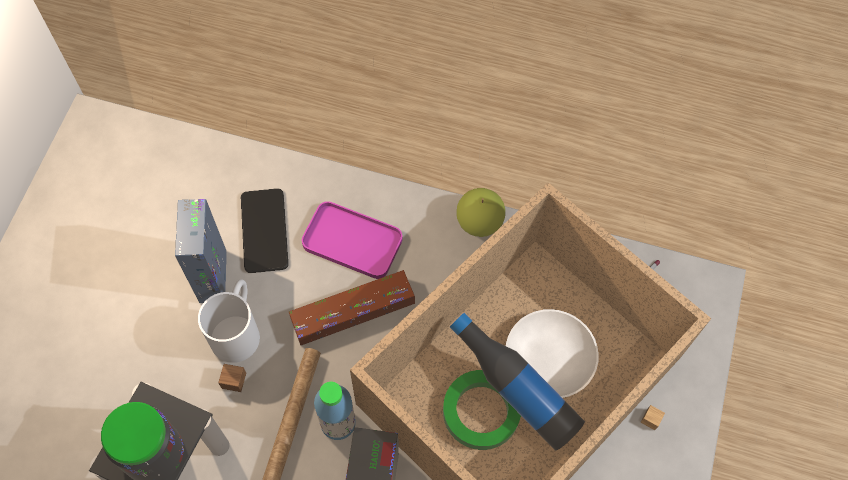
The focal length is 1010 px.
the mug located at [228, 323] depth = 1.54 m.
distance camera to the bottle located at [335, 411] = 1.36 m.
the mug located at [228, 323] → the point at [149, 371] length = 0.14 m.
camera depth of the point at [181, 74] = 2.60 m.
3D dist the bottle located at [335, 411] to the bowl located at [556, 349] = 0.37 m.
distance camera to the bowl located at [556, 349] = 1.53 m.
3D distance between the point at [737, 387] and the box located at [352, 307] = 1.13 m.
